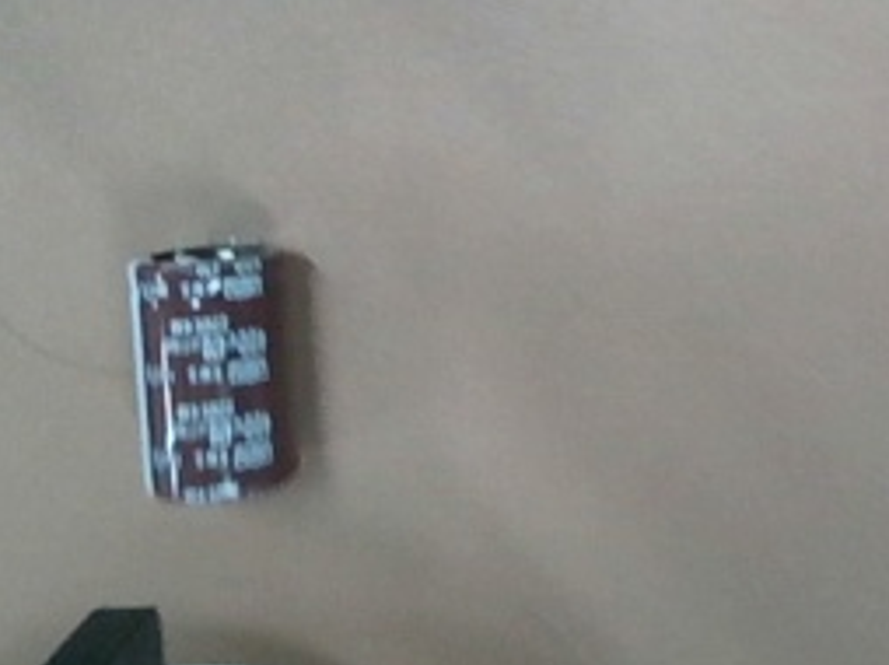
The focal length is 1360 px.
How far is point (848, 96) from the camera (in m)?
0.272
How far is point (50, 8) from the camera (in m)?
0.277
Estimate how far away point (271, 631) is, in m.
0.287
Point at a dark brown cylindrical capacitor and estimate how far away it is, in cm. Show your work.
Location: (204, 302)
Opposite edges: (201, 251), (223, 502)
Size in pixels = sqrt((223 - 201)**2 + (502 - 251)**2) = 252 px
Actual size ~ 4.8 cm
Distance from the camera = focal length * actual size / size in pixels = 1360 * 4.8 / 252 = 25.9 cm
